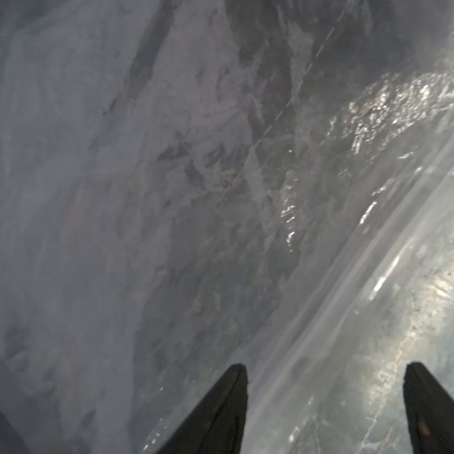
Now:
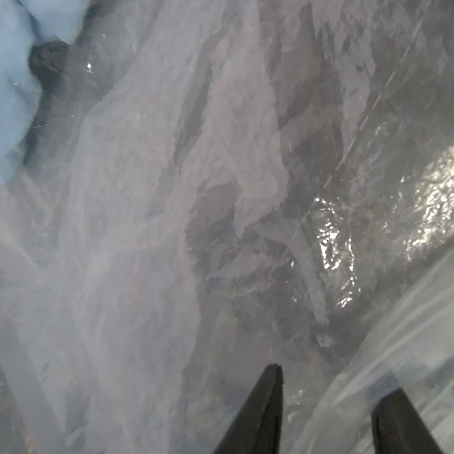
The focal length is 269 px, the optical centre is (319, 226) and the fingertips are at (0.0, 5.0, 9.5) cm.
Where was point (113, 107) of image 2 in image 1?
[51, 29]
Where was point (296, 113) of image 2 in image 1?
[249, 55]
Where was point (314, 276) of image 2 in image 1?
[264, 192]
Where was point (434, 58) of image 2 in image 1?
[360, 20]
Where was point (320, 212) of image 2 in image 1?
[270, 140]
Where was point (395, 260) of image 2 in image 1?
[330, 177]
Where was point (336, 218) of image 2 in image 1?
[282, 144]
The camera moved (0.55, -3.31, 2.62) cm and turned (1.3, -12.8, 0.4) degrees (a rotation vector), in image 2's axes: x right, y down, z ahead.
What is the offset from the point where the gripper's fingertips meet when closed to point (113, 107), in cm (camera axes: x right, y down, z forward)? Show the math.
In image 1: (51, 29)
Lens distortion: small
Corrected for the turn = (51, 29) rotated by (-1.3, 12.8, -0.4) degrees = (152, 70)
Parallax in x = 152 - 113 = 39 px
Pixels from centre = 152 - 319 = -167 px
Depth = (focal length * move right - pixels from centre * move ahead) / parallax = (269 * 0.55 - (-167) * 2.62) / 39 = (147.95 - (-437.54)) / 39 = 585.49 / 39 = 15.0 cm
Right of the camera ~ -11.5 cm
Down from the camera ~ -6.3 cm
From the fingertips = (right, down, depth) - fingertips = (-11.5, -6.3, 15.0) - (0.0, 5.0, 9.5) = (-11.5, -11.3, 5.5) cm
If I closed now, would that point be between the fingertips? no
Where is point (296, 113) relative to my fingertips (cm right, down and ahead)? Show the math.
In image 1: (249, 55)
Lens distortion: small, but non-square pixels can throw off triangulation
Depth by eye ~ 11.7 cm
Right of the camera ~ -1.0 cm
Down from the camera ~ -4.6 cm
From the fingertips = (right, down, depth) - fingertips = (-1.0, -4.6, 11.7) - (0.0, 5.0, 9.5) = (-1.0, -9.6, 2.2) cm
If I closed now, would that point be between the fingertips? no
